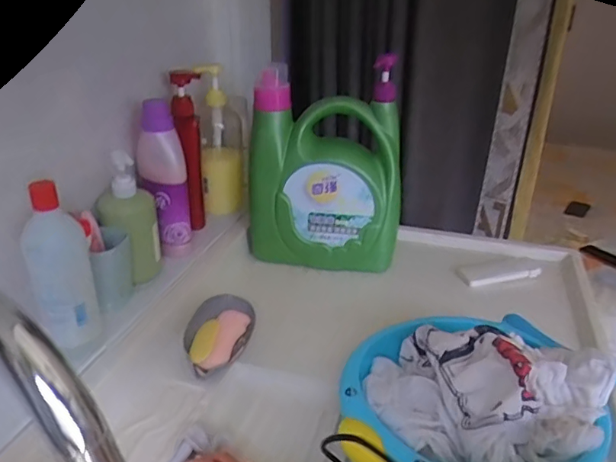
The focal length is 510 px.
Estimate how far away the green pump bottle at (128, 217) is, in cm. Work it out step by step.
Endpoints: (114, 150), (138, 284)
Actual size ≈ 18.7 cm
Size in the image = √((138 − 114)² + (284 − 150)²) = 136 px
Distance from the camera = focal length × actual size ÷ size in the image = 510 × 18.7 ÷ 136 = 70.1 cm
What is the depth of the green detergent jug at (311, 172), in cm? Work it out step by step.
Endpoints: (380, 55), (379, 273)
Actual size ≈ 36.3 cm
Size in the image = √((380 − 379)² + (273 − 55)²) = 218 px
Distance from the camera = focal length × actual size ÷ size in the image = 510 × 36.3 ÷ 218 = 84.9 cm
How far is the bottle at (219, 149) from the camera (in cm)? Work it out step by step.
Endpoints: (216, 64), (229, 214)
Actual size ≈ 27.1 cm
Size in the image = √((229 − 216)² + (214 − 64)²) = 151 px
Distance from the camera = focal length × actual size ÷ size in the image = 510 × 27.1 ÷ 151 = 91.5 cm
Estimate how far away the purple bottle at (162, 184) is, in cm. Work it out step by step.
Endpoints: (151, 98), (174, 257)
Actual size ≈ 23.9 cm
Size in the image = √((174 − 151)² + (257 − 98)²) = 161 px
Distance from the camera = focal length × actual size ÷ size in the image = 510 × 23.9 ÷ 161 = 75.7 cm
